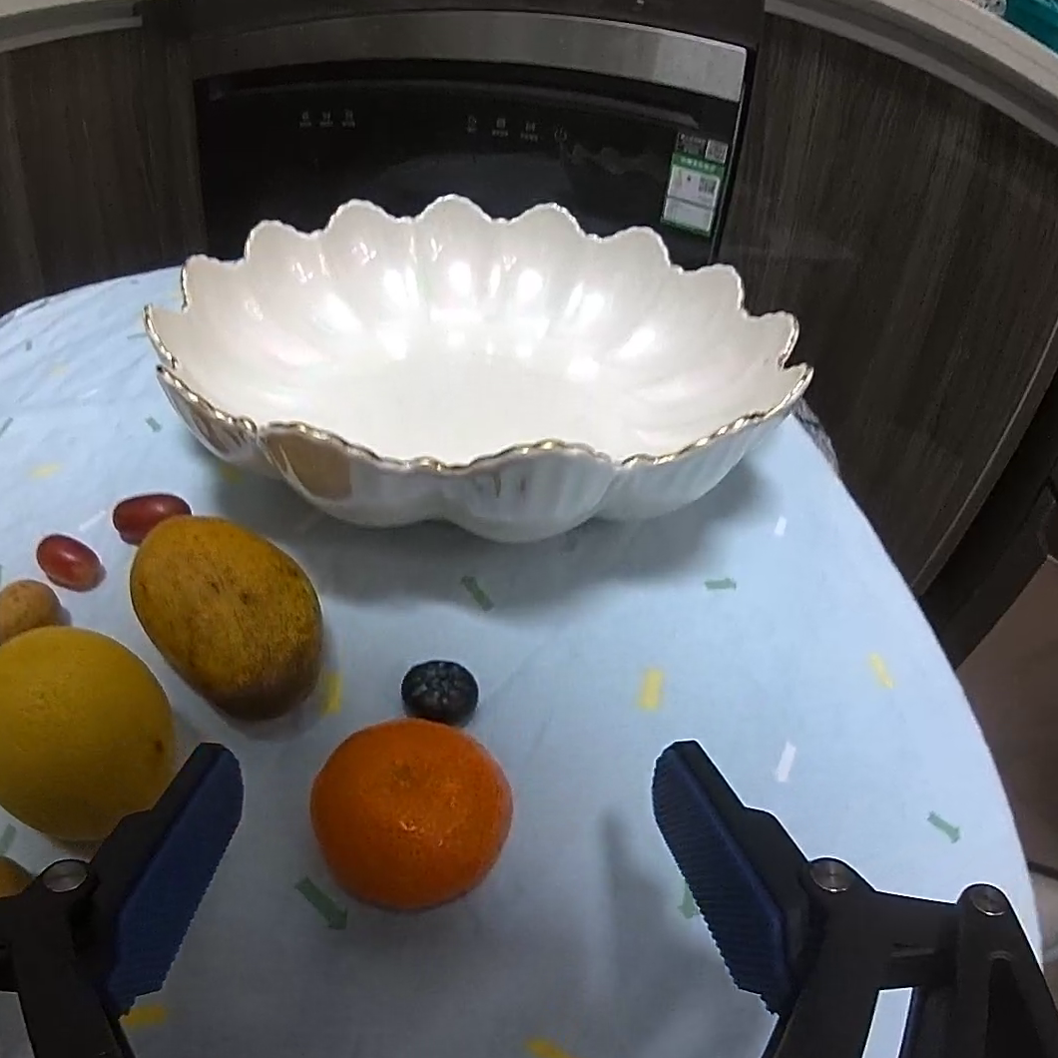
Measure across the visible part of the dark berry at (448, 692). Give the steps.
Real span ≈ 2.2 cm
Edges: (402, 682), (478, 699)
Span in pixels = sqrt((478 - 402)^2 + (699 - 682)^2) = 78 px
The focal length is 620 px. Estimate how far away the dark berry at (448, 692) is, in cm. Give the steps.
Distance from the camera = focal length * real span / span in pixels = 620 * 2.2 / 78 = 17.5 cm
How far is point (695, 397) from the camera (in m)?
0.266
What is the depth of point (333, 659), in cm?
18.7
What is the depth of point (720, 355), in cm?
26.4
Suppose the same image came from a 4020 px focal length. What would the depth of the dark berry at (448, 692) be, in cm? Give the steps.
Distance from the camera = focal length * real span / span in pixels = 4020 * 2.2 / 78 = 113.4 cm
